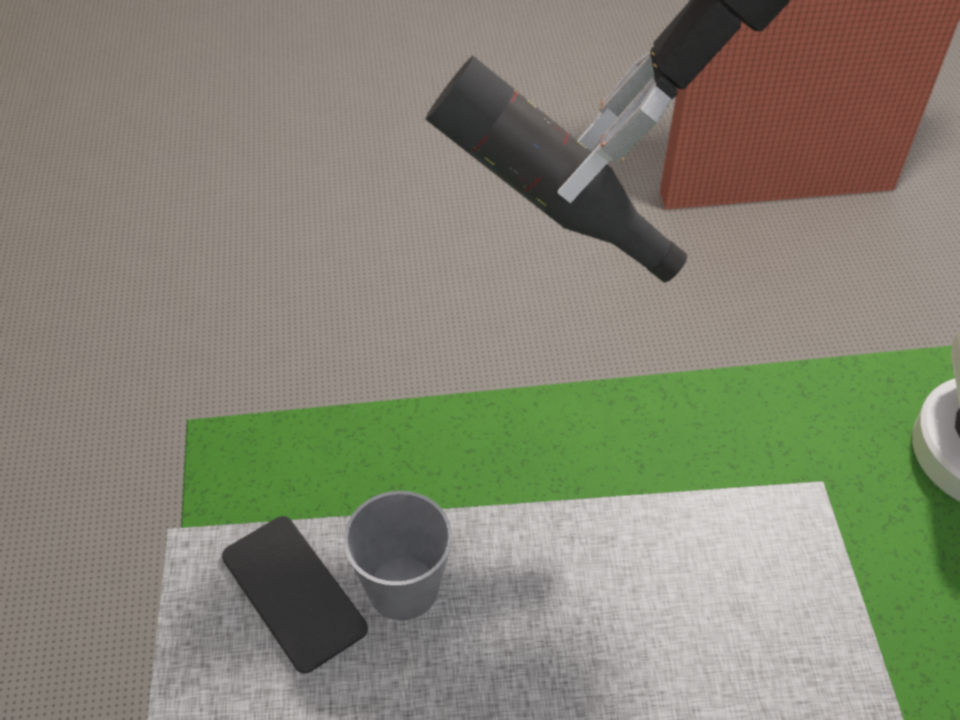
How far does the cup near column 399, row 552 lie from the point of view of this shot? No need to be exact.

Somewhere near 970 mm.

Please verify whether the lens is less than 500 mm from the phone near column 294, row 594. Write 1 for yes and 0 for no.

0

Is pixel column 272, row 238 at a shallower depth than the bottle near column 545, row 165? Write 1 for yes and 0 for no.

0

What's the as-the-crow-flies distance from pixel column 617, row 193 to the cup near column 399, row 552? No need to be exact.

Estimated: 362 mm.

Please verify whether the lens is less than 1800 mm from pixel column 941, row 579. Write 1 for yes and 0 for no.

1

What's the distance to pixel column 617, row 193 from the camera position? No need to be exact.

The depth is 859 mm.

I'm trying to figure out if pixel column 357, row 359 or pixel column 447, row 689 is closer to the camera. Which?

Pixel column 447, row 689, I think.

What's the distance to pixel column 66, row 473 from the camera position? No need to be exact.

That's 1883 mm.

